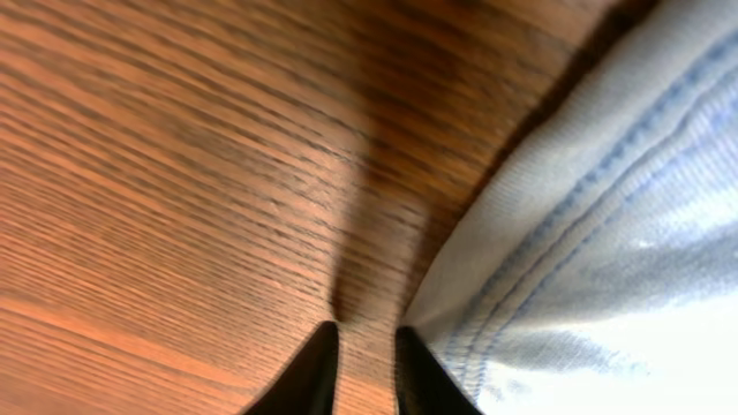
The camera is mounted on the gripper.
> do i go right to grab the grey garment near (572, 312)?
Yes.
